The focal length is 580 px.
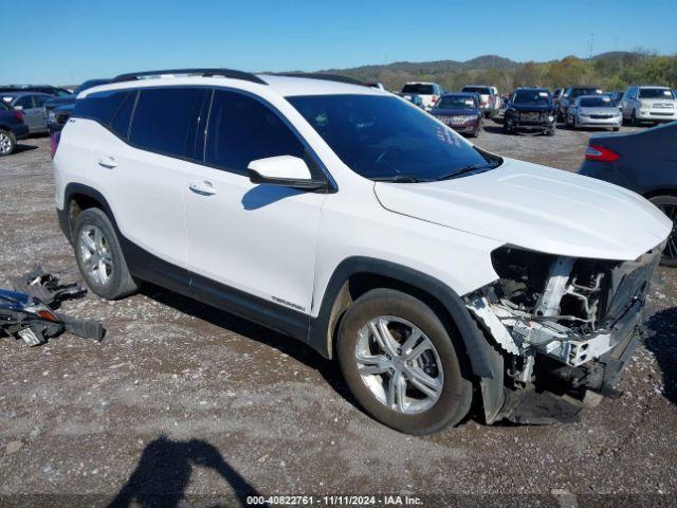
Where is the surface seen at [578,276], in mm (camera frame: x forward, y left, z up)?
(2918, -1215, -115)

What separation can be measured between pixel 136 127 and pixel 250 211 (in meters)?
1.59

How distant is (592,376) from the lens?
2.89 meters

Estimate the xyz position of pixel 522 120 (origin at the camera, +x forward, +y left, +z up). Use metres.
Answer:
(20.88, -6.66, 4.86)

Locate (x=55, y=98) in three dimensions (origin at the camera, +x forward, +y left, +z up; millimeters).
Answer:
(20406, 10038, 5497)

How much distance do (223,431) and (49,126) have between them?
763 inches

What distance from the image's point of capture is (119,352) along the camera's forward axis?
4.26m

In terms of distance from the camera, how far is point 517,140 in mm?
19688

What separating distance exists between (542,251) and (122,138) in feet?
11.4

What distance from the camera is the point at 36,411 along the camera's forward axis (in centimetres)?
351

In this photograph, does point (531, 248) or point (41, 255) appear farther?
point (41, 255)

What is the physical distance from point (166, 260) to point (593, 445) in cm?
311

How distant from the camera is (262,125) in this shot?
371cm

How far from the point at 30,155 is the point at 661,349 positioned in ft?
56.3

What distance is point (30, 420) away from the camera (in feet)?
11.2

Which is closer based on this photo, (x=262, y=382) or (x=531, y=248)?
(x=531, y=248)

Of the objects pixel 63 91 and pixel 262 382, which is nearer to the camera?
pixel 262 382

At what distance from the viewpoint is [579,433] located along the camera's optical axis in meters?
3.29

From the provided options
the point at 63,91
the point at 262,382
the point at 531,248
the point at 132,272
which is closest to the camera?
the point at 531,248

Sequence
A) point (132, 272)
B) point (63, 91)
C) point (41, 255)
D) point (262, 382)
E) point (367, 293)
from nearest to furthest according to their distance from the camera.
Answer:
point (367, 293), point (262, 382), point (132, 272), point (41, 255), point (63, 91)

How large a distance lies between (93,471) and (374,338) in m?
1.63

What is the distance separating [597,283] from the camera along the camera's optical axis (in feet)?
9.31

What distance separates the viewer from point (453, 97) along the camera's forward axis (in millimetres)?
21062
